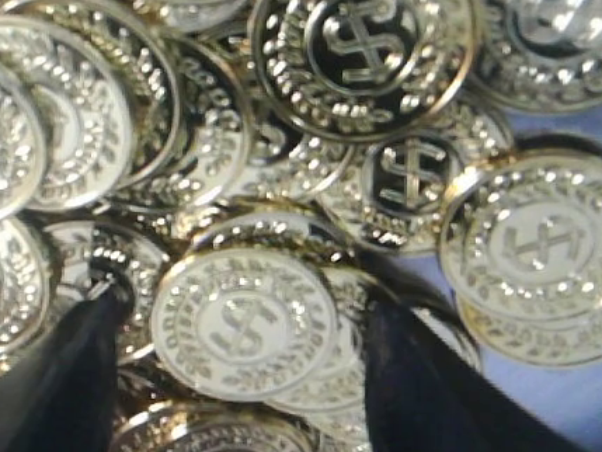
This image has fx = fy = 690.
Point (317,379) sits 13.0 cm from the camera.
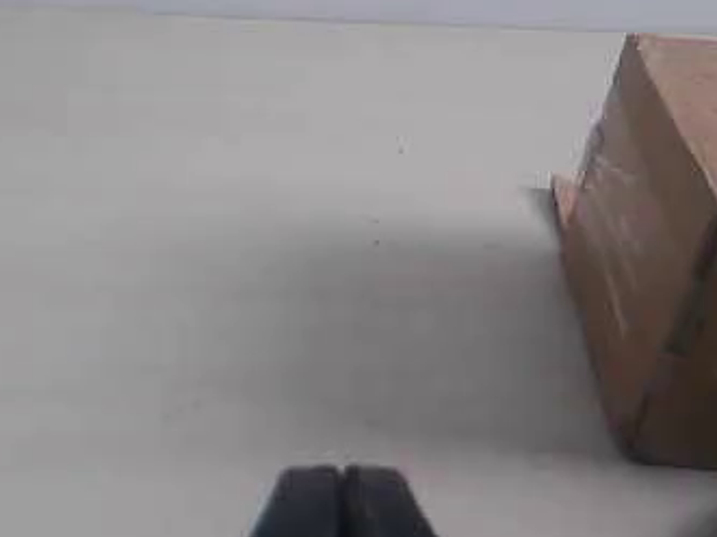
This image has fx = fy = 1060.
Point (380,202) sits 50.6 cm from the camera.
